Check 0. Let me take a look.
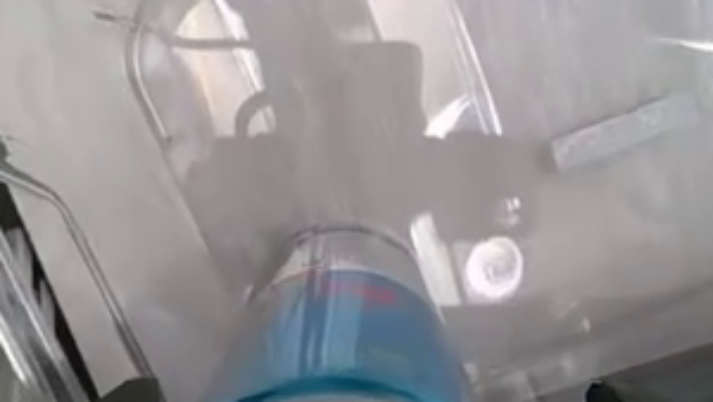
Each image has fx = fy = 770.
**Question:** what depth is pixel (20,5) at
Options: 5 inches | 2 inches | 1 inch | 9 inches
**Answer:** 9 inches

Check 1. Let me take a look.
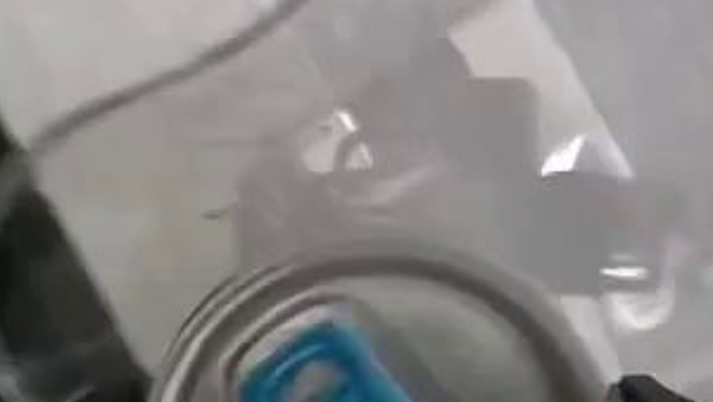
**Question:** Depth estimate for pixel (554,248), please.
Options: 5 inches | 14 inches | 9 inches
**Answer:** 9 inches

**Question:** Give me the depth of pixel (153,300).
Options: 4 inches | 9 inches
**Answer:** 9 inches

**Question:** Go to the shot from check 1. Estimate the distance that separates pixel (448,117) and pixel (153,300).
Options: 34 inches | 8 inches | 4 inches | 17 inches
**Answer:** 4 inches

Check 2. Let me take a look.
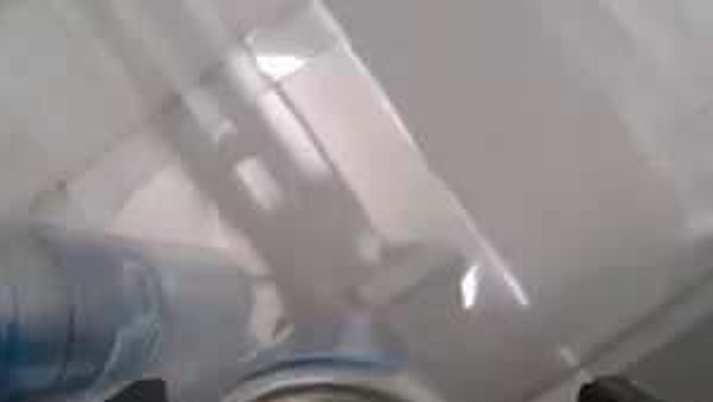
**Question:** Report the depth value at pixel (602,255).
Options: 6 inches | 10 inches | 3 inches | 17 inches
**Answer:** 10 inches

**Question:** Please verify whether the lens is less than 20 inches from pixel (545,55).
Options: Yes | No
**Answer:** Yes

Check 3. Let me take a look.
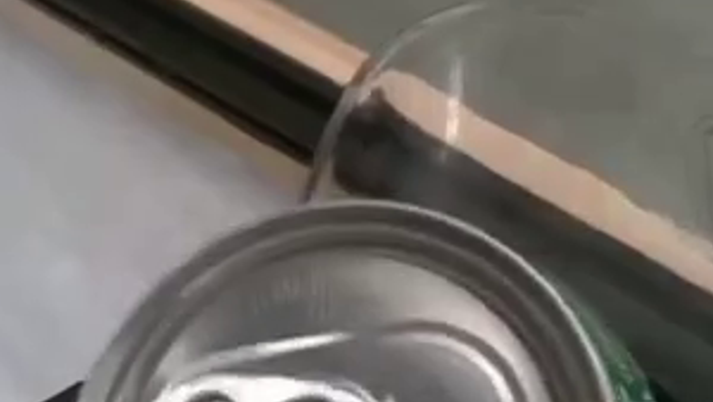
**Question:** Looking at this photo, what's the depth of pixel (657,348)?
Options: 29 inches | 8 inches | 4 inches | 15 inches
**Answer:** 8 inches

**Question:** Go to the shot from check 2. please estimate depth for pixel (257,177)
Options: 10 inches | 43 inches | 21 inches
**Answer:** 10 inches

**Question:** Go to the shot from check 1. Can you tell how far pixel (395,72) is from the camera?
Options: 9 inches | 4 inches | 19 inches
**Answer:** 9 inches

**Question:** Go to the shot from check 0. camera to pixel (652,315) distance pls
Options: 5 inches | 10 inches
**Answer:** 10 inches

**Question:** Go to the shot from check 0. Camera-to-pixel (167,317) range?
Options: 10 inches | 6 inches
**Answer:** 10 inches

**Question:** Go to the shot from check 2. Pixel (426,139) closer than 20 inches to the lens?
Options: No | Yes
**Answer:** Yes

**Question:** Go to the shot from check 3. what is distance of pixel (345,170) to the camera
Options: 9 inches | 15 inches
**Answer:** 9 inches

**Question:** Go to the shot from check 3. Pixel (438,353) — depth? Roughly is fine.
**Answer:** 3 inches

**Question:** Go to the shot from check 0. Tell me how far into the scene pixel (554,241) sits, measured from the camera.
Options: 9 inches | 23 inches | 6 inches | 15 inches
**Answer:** 9 inches

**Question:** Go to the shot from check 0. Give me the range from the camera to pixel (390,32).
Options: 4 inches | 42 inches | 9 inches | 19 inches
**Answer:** 9 inches

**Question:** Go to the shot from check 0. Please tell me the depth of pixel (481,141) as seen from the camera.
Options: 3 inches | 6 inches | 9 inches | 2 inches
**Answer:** 9 inches

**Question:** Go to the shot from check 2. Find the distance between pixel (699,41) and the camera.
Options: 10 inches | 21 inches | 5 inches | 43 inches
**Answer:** 10 inches

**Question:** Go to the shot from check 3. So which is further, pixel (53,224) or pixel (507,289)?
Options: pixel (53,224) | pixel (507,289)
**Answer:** pixel (53,224)

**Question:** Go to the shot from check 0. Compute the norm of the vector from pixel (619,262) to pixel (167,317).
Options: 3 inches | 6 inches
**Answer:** 6 inches

